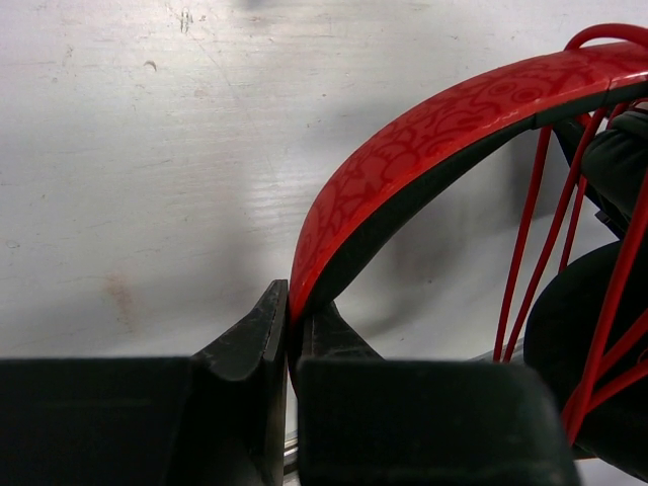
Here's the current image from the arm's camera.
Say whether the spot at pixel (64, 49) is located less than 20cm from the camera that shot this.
yep

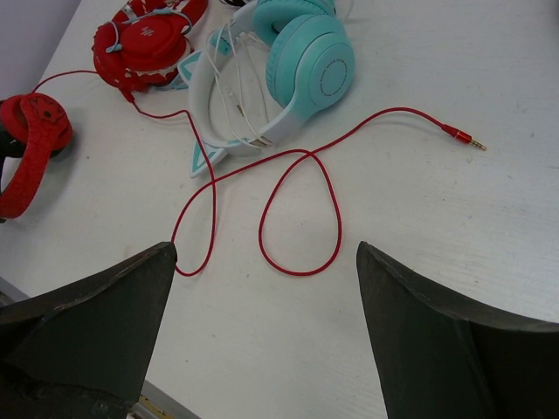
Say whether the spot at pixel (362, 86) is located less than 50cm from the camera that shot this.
yep

